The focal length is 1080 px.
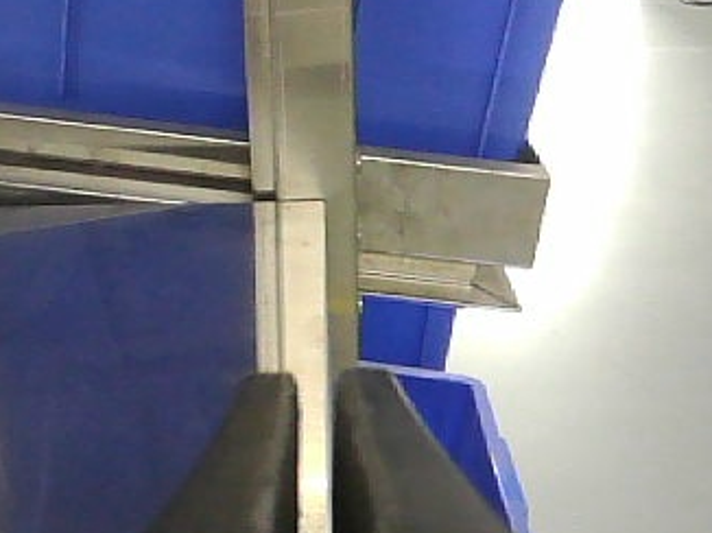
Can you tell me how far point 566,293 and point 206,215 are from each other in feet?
5.663

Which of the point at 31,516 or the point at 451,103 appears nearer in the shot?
the point at 31,516

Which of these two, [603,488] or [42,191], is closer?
[42,191]

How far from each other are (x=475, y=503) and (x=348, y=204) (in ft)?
1.876

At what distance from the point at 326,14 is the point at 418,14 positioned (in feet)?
0.390

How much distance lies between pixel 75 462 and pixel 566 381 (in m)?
1.626

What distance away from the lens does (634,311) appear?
220.7cm

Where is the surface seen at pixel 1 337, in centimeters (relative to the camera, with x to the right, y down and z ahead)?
(-16.4, 3.3, 49.8)

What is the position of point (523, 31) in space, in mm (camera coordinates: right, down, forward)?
(111, -157, 716)

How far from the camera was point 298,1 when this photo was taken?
605 mm

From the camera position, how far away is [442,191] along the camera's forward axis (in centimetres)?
71.8

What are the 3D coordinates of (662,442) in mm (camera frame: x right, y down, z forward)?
(491, 280, 1798)

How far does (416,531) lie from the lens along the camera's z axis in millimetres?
85

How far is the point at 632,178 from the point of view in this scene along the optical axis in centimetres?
287.9

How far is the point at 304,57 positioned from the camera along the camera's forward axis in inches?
24.41

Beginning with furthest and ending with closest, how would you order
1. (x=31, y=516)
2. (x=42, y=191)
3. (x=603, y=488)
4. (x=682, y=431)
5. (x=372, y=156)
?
(x=682, y=431) > (x=603, y=488) > (x=372, y=156) > (x=42, y=191) > (x=31, y=516)

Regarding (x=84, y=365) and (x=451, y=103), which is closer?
(x=84, y=365)

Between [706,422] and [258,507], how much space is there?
187.0 cm

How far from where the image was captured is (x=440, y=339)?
136.3cm

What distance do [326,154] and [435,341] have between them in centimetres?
75.9

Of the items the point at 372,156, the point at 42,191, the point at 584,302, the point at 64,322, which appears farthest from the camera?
the point at 584,302

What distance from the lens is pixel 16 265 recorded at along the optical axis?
570 millimetres

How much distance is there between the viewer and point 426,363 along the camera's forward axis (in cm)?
140.1
